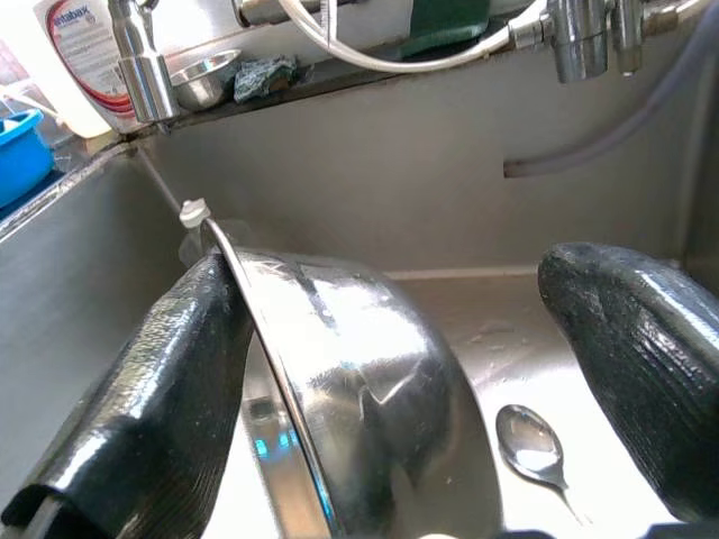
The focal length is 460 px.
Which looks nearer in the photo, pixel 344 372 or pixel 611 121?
pixel 344 372

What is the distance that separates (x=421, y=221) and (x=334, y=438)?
0.397 m

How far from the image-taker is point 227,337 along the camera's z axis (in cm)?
7.6

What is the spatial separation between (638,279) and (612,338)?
0.011 m

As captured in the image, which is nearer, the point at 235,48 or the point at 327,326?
the point at 327,326

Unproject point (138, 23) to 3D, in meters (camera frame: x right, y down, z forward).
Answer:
(-0.116, -0.126, 0.234)

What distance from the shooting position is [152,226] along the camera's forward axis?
50.7 centimetres

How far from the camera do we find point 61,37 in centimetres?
43.2

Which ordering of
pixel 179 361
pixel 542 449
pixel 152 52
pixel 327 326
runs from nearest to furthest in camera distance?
pixel 179 361, pixel 327 326, pixel 152 52, pixel 542 449

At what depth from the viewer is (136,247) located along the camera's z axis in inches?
19.19

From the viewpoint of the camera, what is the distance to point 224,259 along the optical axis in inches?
3.47

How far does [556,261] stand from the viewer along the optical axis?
0.095 m

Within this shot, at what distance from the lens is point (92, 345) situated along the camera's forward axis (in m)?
0.437

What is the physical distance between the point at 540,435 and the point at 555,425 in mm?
21

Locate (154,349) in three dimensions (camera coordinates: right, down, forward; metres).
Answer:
(-0.029, 0.012, 0.063)

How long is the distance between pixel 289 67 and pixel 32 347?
1.099ft

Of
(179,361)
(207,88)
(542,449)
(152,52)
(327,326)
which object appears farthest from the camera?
(207,88)

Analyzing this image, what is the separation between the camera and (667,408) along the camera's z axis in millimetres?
64

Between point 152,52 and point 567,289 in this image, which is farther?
point 152,52

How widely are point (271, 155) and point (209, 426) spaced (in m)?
0.417

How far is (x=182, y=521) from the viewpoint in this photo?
63 mm

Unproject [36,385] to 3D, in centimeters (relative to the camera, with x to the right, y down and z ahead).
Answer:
(-28.3, 10.7, 38.9)
